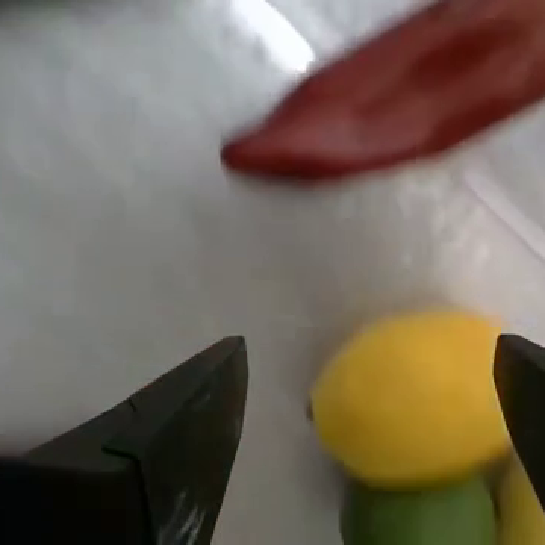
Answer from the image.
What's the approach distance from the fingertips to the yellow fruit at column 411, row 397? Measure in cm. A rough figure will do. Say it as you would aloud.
Four centimetres

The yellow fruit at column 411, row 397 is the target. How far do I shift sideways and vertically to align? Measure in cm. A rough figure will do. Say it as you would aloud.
Two centimetres to the right, then three centimetres down

